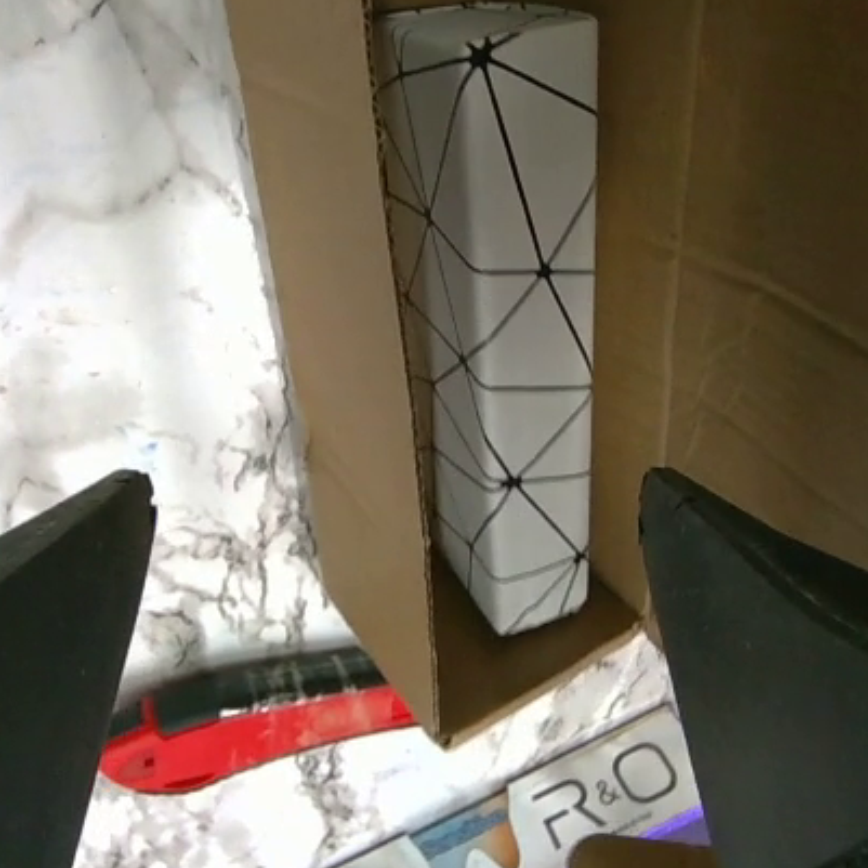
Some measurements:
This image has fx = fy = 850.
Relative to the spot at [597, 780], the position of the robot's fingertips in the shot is higher.
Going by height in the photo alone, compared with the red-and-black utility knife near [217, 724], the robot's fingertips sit higher.
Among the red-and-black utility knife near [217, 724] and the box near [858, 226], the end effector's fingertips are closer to the box.
